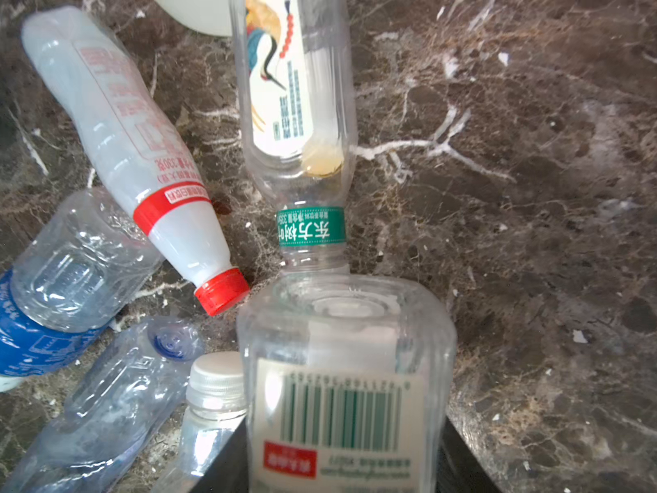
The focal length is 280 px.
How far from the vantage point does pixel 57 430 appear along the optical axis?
0.17 m

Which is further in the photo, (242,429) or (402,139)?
(402,139)

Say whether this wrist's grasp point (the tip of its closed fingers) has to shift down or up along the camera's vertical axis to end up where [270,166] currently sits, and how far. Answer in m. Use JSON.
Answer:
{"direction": "up", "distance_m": 0.089}

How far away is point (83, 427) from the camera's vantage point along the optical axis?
0.16m

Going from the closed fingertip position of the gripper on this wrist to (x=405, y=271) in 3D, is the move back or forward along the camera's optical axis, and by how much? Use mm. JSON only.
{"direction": "forward", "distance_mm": 78}

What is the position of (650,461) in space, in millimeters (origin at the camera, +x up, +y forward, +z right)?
(-103, 132, 166)

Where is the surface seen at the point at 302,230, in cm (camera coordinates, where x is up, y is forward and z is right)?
(0.8, 14.6, -1.3)

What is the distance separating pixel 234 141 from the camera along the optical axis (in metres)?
0.21

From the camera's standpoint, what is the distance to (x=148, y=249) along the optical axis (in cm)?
18.1

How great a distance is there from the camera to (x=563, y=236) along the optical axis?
15.0cm

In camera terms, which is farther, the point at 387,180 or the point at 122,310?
the point at 122,310

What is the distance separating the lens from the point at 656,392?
0.13 metres

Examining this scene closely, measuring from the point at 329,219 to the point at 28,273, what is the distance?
185 millimetres

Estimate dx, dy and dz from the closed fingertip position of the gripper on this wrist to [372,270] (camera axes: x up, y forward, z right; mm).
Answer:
(38, 84, 24)

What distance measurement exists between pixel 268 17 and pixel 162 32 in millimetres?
165

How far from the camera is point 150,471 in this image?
0.691ft

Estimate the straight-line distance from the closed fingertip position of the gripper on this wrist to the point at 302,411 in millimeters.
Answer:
37

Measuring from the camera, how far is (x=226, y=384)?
15.1 centimetres

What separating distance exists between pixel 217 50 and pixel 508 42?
8.08 inches

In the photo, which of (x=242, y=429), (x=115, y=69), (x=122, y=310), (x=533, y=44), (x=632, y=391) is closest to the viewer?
(x=242, y=429)

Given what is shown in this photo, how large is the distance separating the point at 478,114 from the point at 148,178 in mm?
203

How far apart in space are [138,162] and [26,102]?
0.22 metres

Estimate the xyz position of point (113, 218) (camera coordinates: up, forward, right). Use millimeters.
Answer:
(16, 173, -129)

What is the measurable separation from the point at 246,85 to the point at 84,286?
14.8 centimetres

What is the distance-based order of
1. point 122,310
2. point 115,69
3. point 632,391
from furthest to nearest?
point 122,310 → point 115,69 → point 632,391

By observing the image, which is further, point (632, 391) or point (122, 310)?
point (122, 310)

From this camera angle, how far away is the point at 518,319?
0.15 metres
